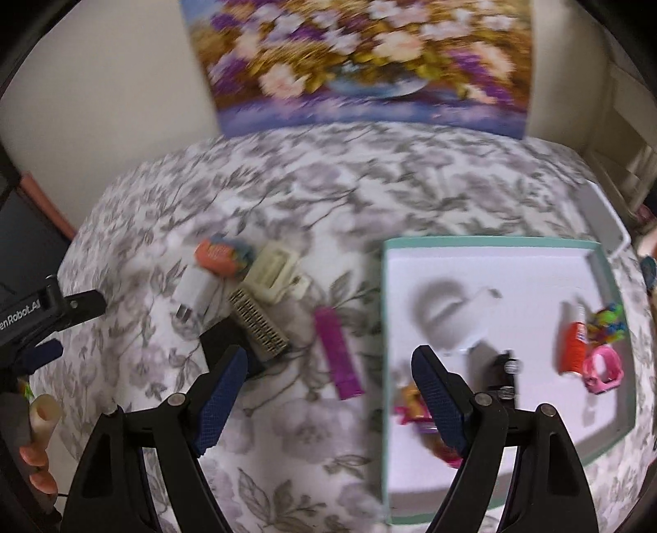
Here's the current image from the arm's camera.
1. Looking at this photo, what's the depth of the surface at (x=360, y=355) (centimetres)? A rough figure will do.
The range from the camera to the surface at (x=360, y=355) is 20 centimetres.
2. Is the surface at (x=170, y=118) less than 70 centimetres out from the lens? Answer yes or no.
Yes.
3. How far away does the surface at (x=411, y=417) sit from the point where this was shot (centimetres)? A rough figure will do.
From where the picture was taken, the surface at (x=411, y=417) is about 15 centimetres away.
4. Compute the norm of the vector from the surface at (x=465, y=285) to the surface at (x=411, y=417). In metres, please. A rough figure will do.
The vector from the surface at (x=465, y=285) to the surface at (x=411, y=417) has a length of 0.13 metres.
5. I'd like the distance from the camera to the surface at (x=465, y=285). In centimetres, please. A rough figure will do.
The depth of the surface at (x=465, y=285) is 21 centimetres.
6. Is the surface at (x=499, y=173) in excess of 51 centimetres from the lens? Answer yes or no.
No.
